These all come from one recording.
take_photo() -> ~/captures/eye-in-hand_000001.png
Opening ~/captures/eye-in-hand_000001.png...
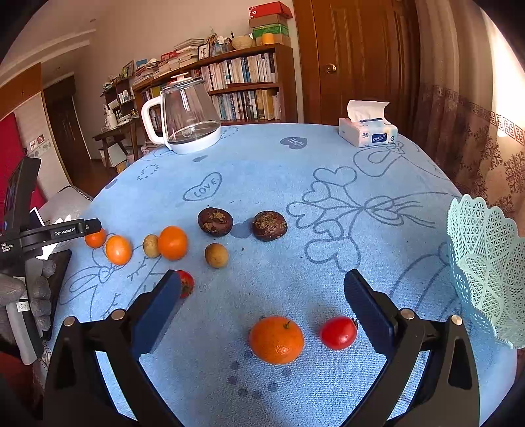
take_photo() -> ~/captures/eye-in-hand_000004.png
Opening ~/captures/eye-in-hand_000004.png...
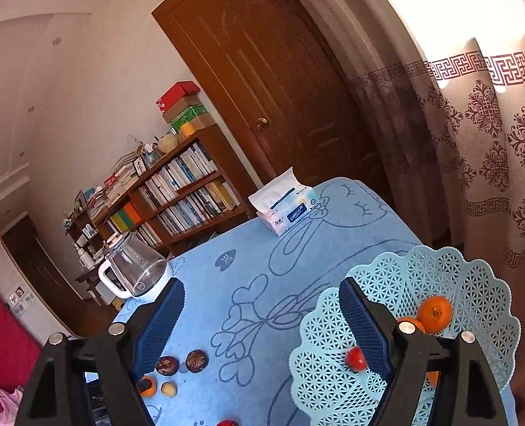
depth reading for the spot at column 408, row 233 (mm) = 310
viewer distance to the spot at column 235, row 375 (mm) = 259
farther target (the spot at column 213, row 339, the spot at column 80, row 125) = spot at column 80, row 125
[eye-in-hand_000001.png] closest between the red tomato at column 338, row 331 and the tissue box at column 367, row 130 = red tomato
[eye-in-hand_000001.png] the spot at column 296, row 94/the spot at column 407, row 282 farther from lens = spot at column 296, row 94
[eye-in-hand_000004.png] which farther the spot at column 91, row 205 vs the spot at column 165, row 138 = spot at column 91, row 205
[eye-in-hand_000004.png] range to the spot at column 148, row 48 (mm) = 1195
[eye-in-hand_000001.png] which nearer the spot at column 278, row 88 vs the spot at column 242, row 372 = spot at column 242, row 372
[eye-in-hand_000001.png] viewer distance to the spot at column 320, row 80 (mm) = 1078
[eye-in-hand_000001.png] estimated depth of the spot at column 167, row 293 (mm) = 89
